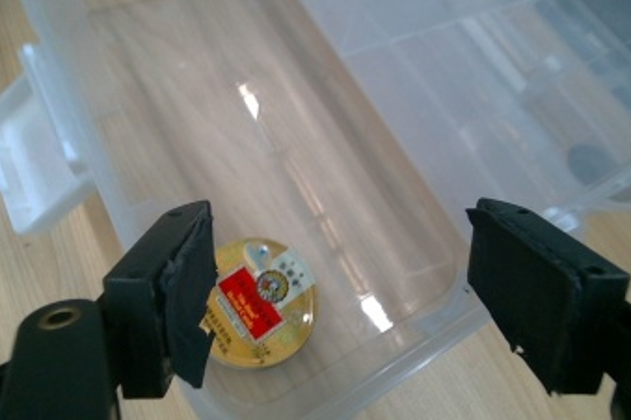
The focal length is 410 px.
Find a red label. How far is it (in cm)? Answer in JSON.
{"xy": [257, 313], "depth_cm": 21.3}
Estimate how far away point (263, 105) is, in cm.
30.3
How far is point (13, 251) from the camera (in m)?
0.23
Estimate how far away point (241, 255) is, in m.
0.23
